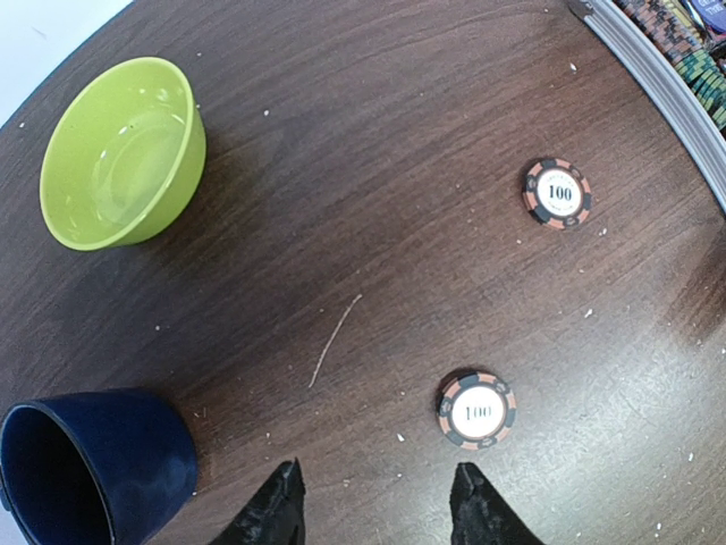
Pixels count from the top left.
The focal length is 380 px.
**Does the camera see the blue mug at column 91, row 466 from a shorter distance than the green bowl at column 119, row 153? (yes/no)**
Yes

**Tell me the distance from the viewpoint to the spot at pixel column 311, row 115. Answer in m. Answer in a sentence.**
Judging by eye, the spot at pixel column 311, row 115 is 0.208 m from the camera.

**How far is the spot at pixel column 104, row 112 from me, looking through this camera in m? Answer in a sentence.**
The camera sees the spot at pixel column 104, row 112 at a depth of 0.181 m.

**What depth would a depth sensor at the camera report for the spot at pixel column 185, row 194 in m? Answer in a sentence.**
From the lens, the spot at pixel column 185, row 194 is about 0.181 m away.

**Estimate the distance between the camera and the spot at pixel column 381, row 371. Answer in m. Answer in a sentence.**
The camera is separated from the spot at pixel column 381, row 371 by 0.191 m.

